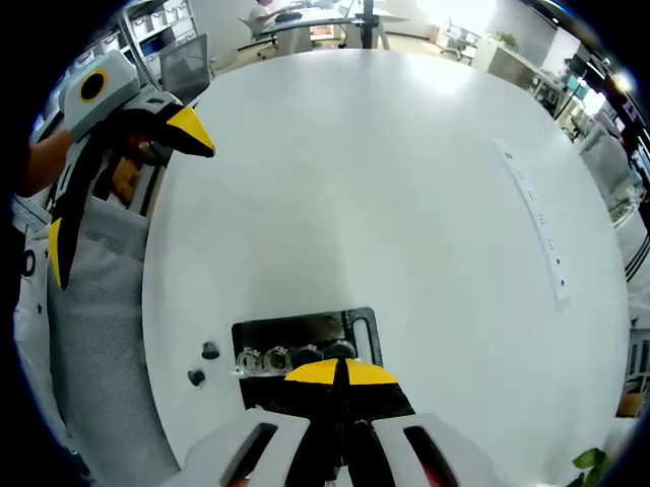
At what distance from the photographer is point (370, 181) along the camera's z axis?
0.23m

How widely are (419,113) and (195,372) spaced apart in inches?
18.79

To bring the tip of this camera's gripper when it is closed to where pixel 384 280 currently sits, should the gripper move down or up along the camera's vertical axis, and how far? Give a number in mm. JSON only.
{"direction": "up", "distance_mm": 41}

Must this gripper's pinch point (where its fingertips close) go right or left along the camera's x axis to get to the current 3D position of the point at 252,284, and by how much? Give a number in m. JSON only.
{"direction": "left", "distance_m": 0.087}

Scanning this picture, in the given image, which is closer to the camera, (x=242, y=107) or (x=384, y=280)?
(x=384, y=280)

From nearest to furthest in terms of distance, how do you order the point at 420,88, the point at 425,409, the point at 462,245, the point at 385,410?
the point at 385,410
the point at 425,409
the point at 462,245
the point at 420,88

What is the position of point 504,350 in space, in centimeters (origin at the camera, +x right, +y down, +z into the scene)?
(19.0, 10.4, 17.2)

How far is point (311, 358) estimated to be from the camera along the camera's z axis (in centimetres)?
12.5

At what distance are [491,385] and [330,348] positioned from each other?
0.645ft

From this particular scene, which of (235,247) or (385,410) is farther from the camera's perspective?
(235,247)

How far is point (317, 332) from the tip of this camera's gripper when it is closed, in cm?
2.8

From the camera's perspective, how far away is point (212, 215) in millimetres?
228

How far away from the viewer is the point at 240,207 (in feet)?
0.75

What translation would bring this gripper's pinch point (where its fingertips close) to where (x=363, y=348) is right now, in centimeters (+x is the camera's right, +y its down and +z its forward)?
(2.0, 1.9, 5.5)

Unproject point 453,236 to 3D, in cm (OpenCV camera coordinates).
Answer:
(13.0, -2.4, 21.3)

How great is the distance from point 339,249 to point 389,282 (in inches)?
2.29

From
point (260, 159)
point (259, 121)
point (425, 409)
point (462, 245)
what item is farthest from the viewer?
point (259, 121)

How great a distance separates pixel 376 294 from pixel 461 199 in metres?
0.16

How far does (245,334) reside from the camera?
0.480ft

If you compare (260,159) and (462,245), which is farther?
(260,159)

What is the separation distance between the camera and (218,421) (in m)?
0.16

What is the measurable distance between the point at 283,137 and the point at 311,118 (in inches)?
2.25

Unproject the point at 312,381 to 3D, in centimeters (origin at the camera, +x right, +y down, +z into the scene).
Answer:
(-1.0, 5.2, 7.9)

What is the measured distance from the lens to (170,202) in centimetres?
24.0

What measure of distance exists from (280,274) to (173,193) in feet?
0.74

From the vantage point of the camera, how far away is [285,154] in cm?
25.2

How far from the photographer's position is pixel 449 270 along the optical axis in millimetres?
202
